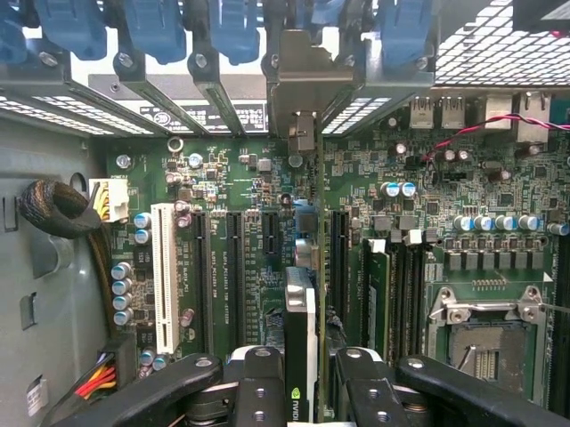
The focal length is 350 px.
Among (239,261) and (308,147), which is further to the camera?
(239,261)

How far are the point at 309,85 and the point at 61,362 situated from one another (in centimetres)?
17.5

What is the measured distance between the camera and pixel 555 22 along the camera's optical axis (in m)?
0.08

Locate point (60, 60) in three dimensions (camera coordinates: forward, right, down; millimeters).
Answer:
(94, -61, -43)

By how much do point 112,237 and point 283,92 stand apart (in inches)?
5.95

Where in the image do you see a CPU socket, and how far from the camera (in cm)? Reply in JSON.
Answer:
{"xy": [480, 342], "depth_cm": 21.9}

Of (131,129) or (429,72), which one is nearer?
(429,72)

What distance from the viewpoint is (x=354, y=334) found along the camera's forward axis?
8.50 inches

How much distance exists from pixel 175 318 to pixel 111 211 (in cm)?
7.1

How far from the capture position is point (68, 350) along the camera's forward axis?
0.18 metres

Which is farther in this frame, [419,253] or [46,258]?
[419,253]

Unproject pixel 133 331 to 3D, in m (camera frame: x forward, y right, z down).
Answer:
(0.209, -0.091, 0.068)

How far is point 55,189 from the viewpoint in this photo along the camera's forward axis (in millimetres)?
154

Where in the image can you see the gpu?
(302, 307)

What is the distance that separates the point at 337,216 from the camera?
8.12 inches

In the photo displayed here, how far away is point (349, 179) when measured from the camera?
0.21 metres

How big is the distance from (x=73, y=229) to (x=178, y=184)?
0.221 feet

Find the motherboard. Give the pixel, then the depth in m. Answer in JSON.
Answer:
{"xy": [241, 258], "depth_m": 0.208}

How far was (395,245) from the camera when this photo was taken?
0.20m

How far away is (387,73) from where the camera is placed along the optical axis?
9.8 centimetres
